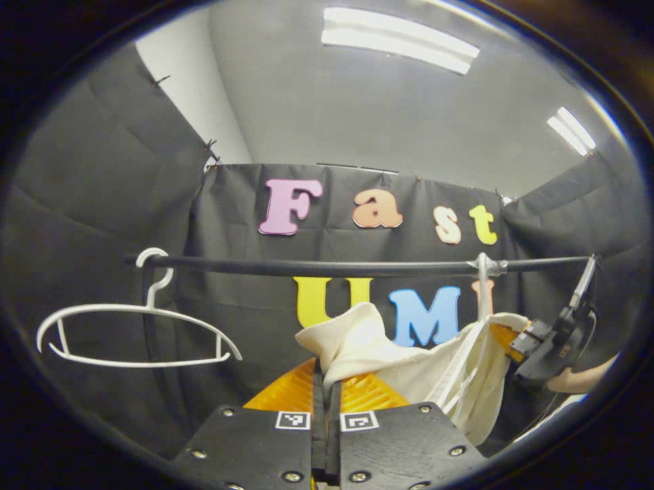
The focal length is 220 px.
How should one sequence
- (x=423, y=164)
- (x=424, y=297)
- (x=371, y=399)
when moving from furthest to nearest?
(x=423, y=164), (x=424, y=297), (x=371, y=399)

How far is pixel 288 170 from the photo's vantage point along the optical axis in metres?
1.212

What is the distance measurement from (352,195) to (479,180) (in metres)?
2.153

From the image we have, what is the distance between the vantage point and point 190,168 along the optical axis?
0.945m

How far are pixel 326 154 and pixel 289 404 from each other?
8.110 feet

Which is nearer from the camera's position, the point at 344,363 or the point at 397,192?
the point at 344,363

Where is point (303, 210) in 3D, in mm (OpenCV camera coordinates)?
(-123, -205, 1120)

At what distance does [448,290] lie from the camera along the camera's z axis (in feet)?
3.382

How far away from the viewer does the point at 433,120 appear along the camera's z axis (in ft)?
5.228

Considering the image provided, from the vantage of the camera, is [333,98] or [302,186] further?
[333,98]

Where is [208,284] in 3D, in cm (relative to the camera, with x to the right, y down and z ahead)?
(-54.3, 20.1, 87.4)

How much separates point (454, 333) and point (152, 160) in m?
1.744

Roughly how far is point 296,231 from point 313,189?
303 millimetres

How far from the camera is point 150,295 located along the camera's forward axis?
0.243m

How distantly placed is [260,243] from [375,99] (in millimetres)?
1739

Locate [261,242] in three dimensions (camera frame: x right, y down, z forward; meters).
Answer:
(-0.321, -0.014, 1.029)

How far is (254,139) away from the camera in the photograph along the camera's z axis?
202.6 centimetres

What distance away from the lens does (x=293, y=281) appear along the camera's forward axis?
0.958 m

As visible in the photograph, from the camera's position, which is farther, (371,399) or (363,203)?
(363,203)

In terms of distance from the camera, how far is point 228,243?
1.001 metres

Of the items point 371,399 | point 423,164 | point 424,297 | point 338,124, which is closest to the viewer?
point 371,399

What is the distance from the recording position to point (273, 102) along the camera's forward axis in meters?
1.570

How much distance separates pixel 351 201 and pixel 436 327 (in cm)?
88.8
